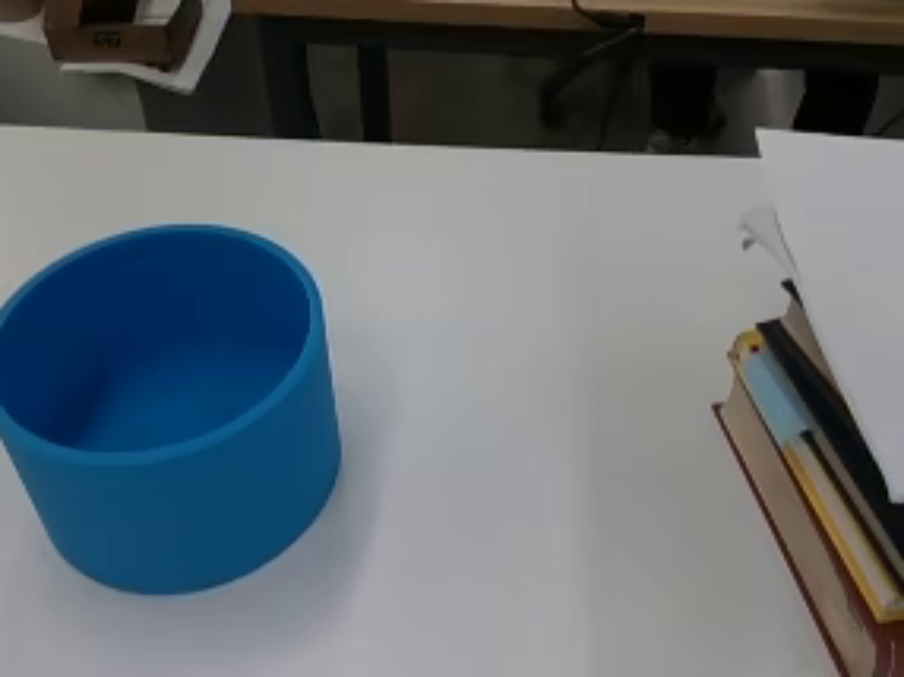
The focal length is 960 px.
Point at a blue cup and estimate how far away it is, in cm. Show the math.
Location: (153, 371)
Edge pixels: (114, 238), (228, 580)
Span in pixels = √((228 - 114)² + (580 - 238)²) = 360 px
Physical span ≈ 19.3 cm
Distance from the camera = focal length · physical span / span in pixels = 960 · 19.3 / 360 = 51.5 cm
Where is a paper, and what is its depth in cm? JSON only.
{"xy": [836, 188], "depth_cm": 46.9}
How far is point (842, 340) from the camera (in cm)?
40.9
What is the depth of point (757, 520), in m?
0.496
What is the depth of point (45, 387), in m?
0.516
